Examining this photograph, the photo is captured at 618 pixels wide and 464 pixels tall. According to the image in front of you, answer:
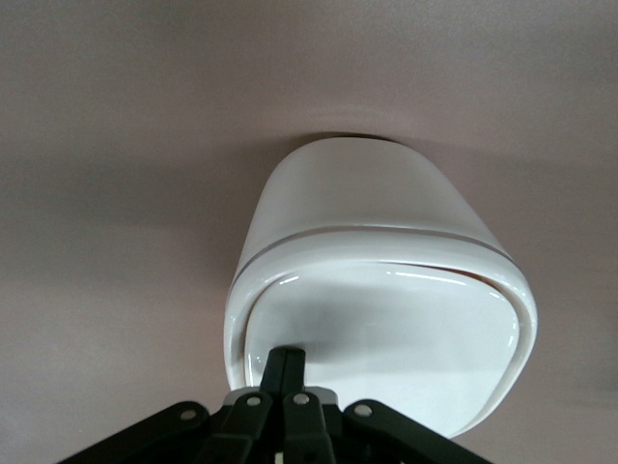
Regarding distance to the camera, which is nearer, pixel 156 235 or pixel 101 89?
pixel 101 89

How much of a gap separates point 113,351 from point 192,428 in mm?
319

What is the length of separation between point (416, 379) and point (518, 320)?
0.161ft

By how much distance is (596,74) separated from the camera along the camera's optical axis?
0.219 metres

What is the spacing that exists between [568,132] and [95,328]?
0.414m

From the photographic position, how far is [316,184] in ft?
0.576

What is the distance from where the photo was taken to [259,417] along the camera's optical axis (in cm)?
10.1

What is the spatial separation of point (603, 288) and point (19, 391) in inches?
23.04

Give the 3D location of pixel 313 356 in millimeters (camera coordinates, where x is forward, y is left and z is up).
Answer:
(153, 0, -51)

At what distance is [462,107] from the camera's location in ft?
0.758

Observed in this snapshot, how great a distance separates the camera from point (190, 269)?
30.5 centimetres

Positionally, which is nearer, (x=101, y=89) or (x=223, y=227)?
(x=101, y=89)

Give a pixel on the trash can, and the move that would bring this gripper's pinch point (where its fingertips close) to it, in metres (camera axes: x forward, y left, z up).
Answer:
(367, 222), offset (-0.016, -0.030, 0.057)

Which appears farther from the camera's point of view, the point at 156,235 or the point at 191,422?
the point at 156,235

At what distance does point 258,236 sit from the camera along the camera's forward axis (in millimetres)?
157

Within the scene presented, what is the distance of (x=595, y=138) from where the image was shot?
0.240 meters

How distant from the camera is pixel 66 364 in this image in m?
0.376

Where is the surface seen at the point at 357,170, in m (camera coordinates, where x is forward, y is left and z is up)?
(0.185, -0.022, 0.031)
